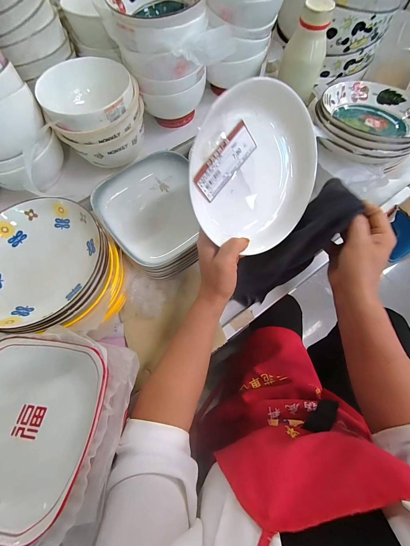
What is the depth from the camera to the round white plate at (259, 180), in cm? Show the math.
Opposite edges: (253, 77), (253, 255)
Real size parallel to the image plane ≈ 22.3 cm
Apparent size = 255 - 77 = 178 px
Focal length ≈ 230 px
Distance = focal length × real size / apparent size = 230 × 22.3 / 178 = 28.8 cm
